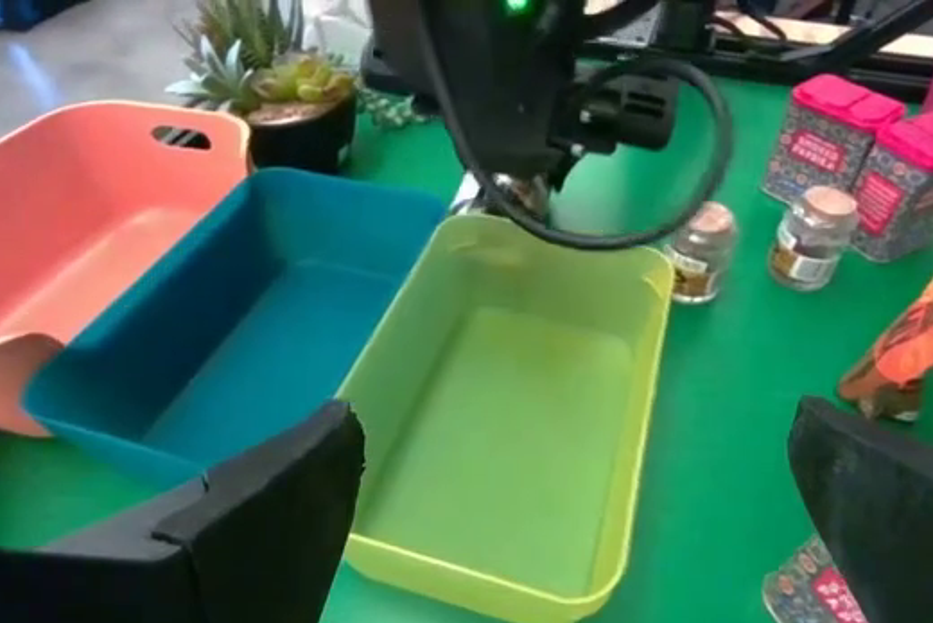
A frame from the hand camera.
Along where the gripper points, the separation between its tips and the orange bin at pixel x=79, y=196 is 29cm.
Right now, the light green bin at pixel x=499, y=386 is 22cm from the gripper tips.
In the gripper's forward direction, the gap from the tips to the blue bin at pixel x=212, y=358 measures 21cm.
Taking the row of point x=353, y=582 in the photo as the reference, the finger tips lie above it.
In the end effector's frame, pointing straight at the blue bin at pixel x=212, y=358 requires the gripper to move down.
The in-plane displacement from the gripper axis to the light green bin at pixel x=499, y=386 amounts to 2cm to the left and 9cm down.
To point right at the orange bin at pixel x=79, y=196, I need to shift 30cm to the left and 1cm up.
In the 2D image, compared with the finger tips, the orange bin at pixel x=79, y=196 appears higher.
